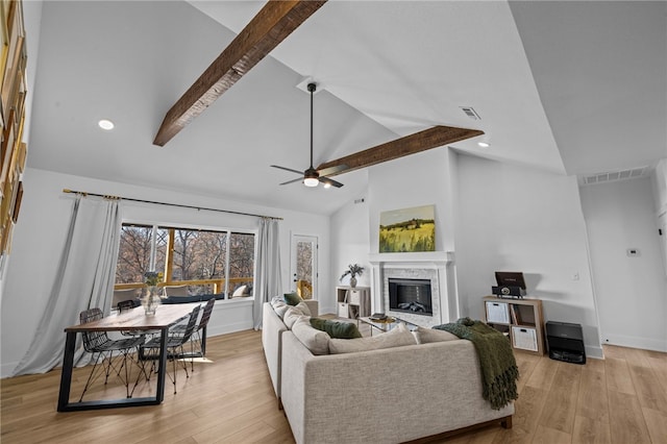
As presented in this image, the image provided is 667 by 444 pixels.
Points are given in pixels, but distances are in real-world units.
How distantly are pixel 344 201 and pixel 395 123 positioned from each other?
3317 mm

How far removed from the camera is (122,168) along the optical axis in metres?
4.25

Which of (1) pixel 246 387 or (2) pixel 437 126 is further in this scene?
(2) pixel 437 126

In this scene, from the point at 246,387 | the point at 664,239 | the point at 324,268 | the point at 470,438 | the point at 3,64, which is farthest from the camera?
the point at 324,268

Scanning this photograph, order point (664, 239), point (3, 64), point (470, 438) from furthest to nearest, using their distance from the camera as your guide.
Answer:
point (664, 239) → point (470, 438) → point (3, 64)

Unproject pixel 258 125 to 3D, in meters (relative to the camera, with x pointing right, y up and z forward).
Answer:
(-1.12, 1.45, 4.23)

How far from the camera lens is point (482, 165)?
5.34 meters

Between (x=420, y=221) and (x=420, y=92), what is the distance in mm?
3015

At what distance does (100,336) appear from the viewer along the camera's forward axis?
340 cm

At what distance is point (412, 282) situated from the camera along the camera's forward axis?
18.2 ft

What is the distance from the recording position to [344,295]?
277 inches

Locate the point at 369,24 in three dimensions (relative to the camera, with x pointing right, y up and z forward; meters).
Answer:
(0.25, 1.35, 1.92)

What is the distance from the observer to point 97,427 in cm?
244

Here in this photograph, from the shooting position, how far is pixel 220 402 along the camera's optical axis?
2824 mm

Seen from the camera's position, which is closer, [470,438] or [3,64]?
[3,64]

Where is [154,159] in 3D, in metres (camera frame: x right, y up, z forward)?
(-2.72, 0.94, 4.27)

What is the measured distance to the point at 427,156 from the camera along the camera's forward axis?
557 cm

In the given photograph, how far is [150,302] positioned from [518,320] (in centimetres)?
537

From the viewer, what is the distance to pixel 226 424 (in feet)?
8.05

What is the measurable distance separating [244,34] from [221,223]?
4102 mm

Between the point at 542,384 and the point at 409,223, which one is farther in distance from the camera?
the point at 409,223

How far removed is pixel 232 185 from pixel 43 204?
8.55 feet

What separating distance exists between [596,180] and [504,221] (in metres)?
1.53
